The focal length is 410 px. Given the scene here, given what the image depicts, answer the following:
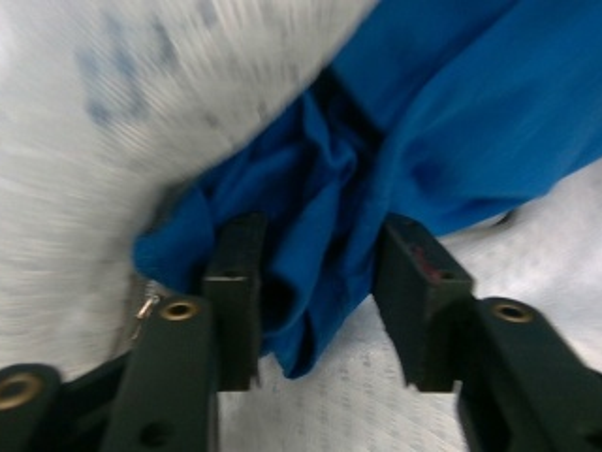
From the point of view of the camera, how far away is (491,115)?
11.4cm

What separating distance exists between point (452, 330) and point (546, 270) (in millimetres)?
87

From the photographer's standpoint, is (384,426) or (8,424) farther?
(384,426)

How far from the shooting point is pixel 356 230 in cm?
9.3

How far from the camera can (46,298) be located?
0.398 ft

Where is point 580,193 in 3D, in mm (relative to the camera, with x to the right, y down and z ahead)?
(98, -12, 148)

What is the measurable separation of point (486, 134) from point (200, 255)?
0.269 ft

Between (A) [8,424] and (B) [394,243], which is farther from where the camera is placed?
(B) [394,243]

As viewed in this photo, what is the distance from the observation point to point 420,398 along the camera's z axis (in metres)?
0.119

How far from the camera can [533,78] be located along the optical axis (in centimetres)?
11.3

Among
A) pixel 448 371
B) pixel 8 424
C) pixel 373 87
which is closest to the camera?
pixel 8 424

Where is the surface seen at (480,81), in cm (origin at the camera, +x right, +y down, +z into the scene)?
(4.7, -3.8, 10.9)

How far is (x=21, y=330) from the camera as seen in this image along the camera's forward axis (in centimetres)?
11.8

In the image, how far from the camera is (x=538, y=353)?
5.5 cm

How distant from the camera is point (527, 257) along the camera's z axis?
0.137 meters

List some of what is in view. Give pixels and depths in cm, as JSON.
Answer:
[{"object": "blue cloth", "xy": [324, 234], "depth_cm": 8.5}]

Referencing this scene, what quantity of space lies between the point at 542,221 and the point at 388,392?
0.257 feet
